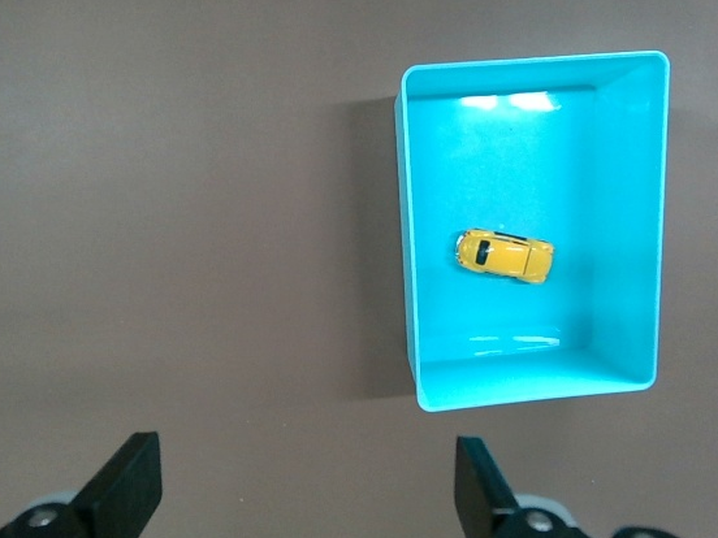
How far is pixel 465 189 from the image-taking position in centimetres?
55.3

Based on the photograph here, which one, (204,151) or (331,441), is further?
(331,441)

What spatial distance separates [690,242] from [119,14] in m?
0.671

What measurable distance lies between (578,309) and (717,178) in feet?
0.706

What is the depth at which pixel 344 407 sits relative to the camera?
0.589m

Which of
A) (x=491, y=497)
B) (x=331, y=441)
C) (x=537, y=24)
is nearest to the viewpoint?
(x=491, y=497)

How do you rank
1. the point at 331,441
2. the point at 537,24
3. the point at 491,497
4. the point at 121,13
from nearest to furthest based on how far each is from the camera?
1. the point at 491,497
2. the point at 121,13
3. the point at 537,24
4. the point at 331,441

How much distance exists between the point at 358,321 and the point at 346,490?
213 mm

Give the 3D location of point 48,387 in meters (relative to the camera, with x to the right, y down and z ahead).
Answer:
(-0.350, 0.134, 0.555)

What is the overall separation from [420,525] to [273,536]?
18.2 centimetres

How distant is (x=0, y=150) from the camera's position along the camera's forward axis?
1.660 ft

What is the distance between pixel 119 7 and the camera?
0.492m

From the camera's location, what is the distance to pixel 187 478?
58.9 cm

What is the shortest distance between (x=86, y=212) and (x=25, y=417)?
249 millimetres

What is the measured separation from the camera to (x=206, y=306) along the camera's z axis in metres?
0.554

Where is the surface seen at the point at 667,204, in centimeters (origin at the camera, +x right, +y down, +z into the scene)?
(35.1, -7.3, 57.7)

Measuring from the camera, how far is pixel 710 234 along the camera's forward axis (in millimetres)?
588

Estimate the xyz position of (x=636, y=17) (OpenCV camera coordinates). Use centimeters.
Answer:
(29.6, -26.8, 53.7)

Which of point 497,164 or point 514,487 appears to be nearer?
point 497,164

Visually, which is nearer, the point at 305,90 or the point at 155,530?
the point at 305,90

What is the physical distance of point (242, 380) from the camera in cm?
57.3

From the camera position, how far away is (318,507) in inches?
24.01

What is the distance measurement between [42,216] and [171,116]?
17.5cm
